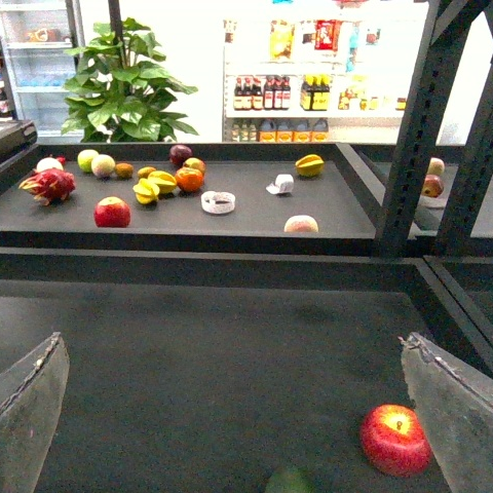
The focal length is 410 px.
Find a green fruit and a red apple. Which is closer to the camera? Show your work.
Green fruit: pixel (293, 477), depth ≈ 47.4 cm
Red apple: pixel (111, 211), depth ≈ 105.5 cm
Depths: 47.4 < 105.5
Closer to the camera: green fruit
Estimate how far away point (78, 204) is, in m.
1.238
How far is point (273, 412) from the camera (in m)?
0.598
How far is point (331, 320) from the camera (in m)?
0.766
